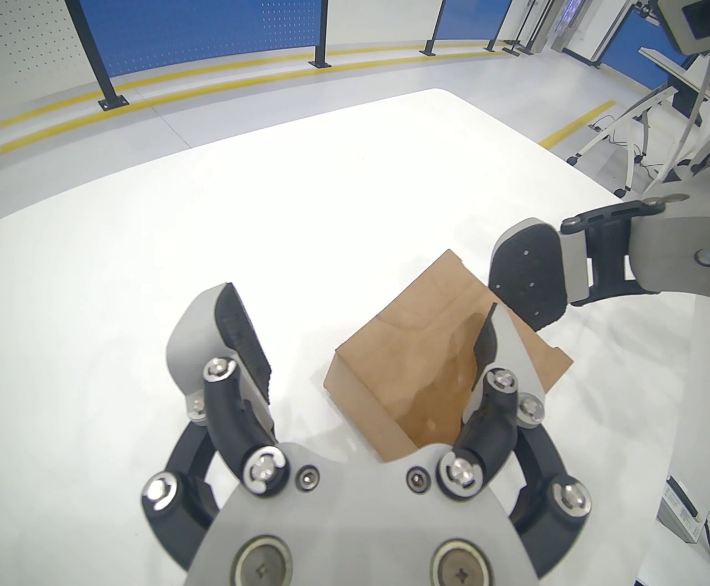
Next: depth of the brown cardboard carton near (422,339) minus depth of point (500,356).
The brown cardboard carton near (422,339) sits 38 millimetres further back.

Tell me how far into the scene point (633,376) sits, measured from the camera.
Somewhere near 250 millimetres.

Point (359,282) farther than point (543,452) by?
About 184 millimetres.

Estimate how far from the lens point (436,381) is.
Somewhere near 128 millimetres.

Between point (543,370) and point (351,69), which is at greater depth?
That's point (351,69).

